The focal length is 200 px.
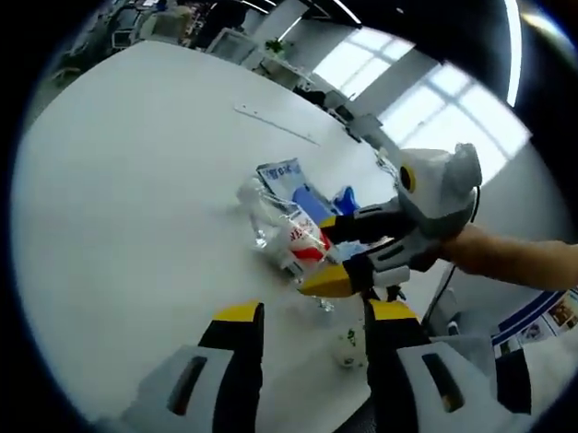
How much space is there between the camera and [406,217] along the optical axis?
0.18 m

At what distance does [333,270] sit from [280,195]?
0.487ft

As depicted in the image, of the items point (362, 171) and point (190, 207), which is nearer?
point (190, 207)

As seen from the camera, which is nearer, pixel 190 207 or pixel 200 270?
pixel 200 270

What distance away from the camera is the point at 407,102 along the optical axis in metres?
2.09

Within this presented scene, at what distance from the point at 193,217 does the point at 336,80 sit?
4.11m

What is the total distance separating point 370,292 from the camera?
0.884 feet

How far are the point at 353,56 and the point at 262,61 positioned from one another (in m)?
2.37

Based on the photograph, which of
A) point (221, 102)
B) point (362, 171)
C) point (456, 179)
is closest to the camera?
point (456, 179)

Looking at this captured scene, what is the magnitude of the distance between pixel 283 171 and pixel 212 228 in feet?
0.51

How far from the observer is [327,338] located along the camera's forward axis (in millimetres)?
189

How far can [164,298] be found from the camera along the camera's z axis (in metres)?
0.13

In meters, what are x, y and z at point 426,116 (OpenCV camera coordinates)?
(1.820, -1.397, 1.912)

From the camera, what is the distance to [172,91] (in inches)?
11.61

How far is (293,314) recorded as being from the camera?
0.616ft

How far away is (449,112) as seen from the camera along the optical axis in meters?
1.64

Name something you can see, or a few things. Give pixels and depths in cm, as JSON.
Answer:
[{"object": "bottle", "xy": [289, 237], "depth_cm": 18.9}, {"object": "pouch", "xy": [281, 174], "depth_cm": 30.5}]

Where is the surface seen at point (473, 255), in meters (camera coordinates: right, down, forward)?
(0.178, 0.038, 0.123)
